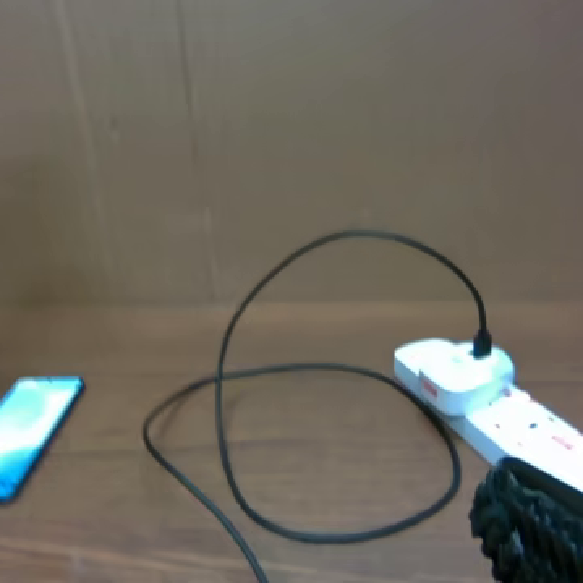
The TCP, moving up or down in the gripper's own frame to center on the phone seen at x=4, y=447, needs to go 10 inches down.
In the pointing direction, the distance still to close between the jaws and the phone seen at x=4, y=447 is 11 inches.
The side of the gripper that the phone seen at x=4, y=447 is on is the left.
